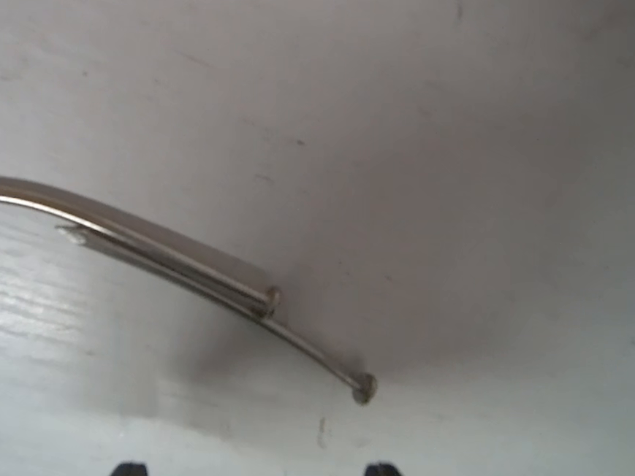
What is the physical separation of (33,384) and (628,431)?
0.155 metres

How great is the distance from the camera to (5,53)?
0.252ft

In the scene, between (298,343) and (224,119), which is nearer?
(224,119)

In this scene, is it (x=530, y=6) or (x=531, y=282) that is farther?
(x=531, y=282)

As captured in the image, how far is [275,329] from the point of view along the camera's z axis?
11.0 cm

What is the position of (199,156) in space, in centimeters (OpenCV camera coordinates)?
(-2.3, -1.5, 9.2)

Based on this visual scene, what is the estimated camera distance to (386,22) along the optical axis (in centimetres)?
9.4

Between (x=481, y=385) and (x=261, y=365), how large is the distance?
0.057 metres

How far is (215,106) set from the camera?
90 millimetres

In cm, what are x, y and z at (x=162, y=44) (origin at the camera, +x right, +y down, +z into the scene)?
(-2.8, -3.2, 8.4)

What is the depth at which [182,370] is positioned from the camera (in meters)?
0.107

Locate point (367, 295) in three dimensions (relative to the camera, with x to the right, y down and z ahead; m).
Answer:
(0.010, 0.012, 0.114)

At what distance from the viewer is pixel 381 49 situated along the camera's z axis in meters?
0.096

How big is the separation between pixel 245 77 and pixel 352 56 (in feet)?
0.069

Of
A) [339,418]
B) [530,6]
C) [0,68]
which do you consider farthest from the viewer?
[339,418]

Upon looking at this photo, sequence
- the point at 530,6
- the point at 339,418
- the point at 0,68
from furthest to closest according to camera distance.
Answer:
1. the point at 339,418
2. the point at 530,6
3. the point at 0,68

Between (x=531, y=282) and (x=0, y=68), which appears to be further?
(x=531, y=282)

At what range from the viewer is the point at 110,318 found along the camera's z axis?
0.323 ft

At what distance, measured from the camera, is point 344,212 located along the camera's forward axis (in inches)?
4.14

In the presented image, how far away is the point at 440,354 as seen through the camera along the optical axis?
0.125 m

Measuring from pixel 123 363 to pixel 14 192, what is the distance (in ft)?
0.133

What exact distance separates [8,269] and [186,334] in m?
0.038

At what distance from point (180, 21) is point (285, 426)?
8.7 cm
